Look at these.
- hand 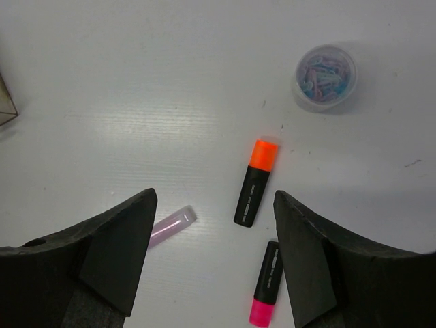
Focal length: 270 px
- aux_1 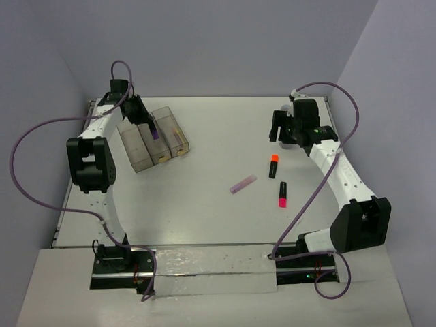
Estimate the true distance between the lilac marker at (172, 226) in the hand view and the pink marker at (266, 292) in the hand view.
Roughly 143 millimetres.
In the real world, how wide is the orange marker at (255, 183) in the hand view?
26 millimetres, roughly.
